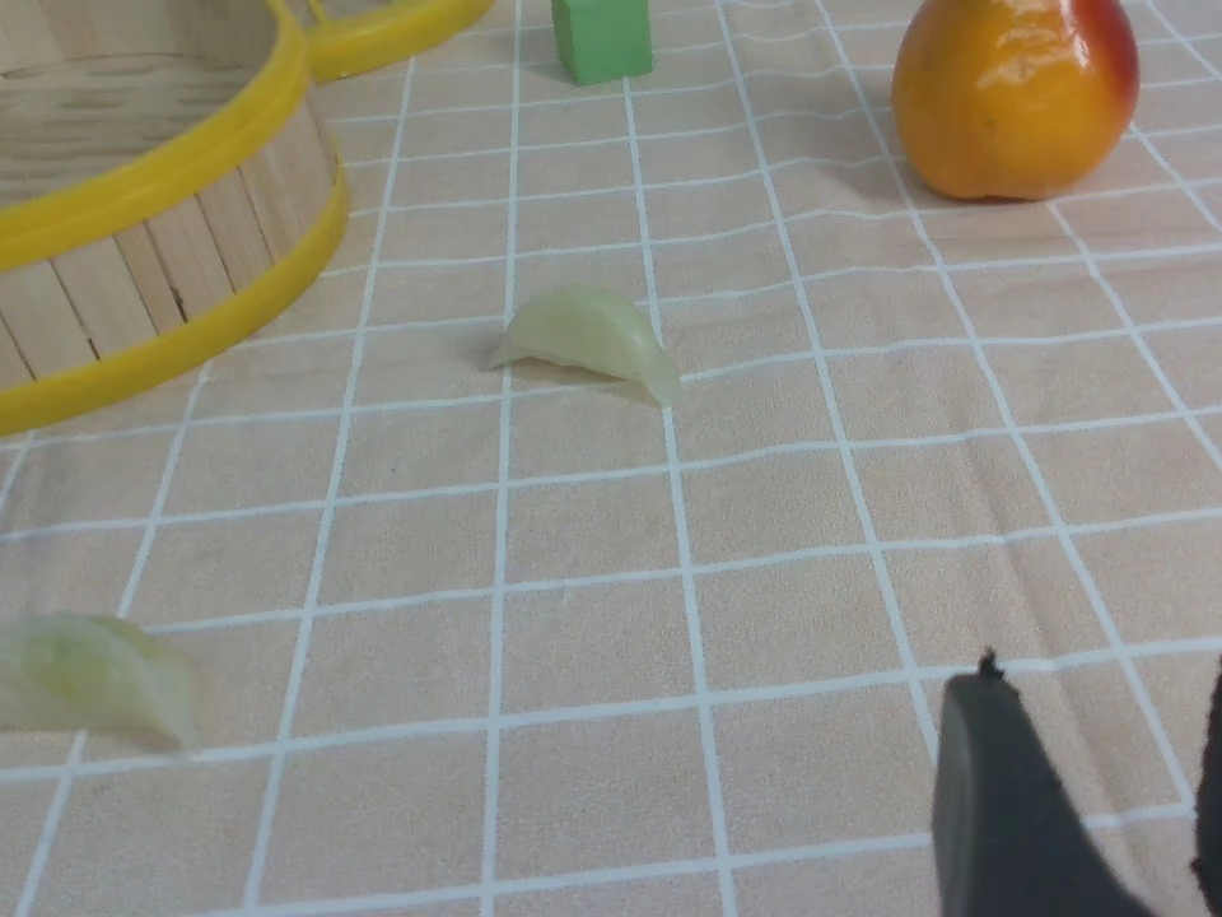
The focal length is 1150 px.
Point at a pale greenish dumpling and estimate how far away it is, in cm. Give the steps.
Location: (583, 326)
Opposite edges: (512, 320), (667, 354)
Apparent size = sqrt((667 - 512)^2 + (354 - 320)^2) = 159 px
Actual size: about 5.0 cm
Distance from the camera = focal length * actual size / apparent size = 1150 * 5.0 / 159 = 36.2 cm
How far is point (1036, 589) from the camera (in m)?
0.285
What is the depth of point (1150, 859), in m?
0.233
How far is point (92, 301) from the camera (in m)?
0.344
